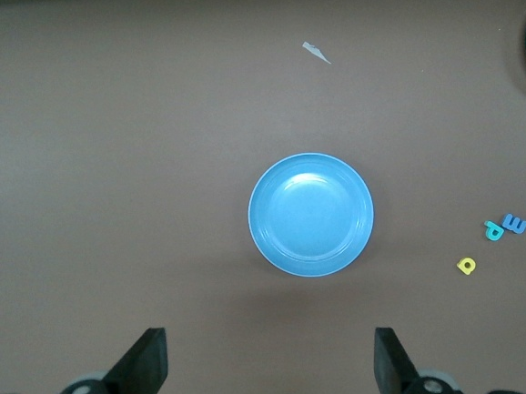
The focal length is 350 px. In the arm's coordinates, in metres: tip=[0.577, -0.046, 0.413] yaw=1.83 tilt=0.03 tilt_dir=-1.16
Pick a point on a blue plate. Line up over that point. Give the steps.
Blue plate: at (310, 205)
Where the gripper would land: (295, 217)
Error right in the image ~ 0.025 m
Error up in the image ~ 0.019 m
Image right, in the arm's axes = (cos(yaw), sin(yaw)) = (cos(1.83), sin(1.83)) = (-0.256, 0.967)
Image up, in the arm's axes = (-sin(yaw), cos(yaw)) = (-0.967, -0.256)
Move = error right * image right + error up * image up = 0.025 * (-0.256, 0.967) + 0.019 * (-0.967, -0.256) = (-0.025, 0.019) m
Goal = tip + move = (0.577, -0.046) + (-0.025, 0.019) = (0.552, -0.027) m
Length of the move = sqrt((-0.025)**2 + 0.019**2) = 0.031 m
Already lined up (within 0.02 m)? 0.031 >= 0.02, so no
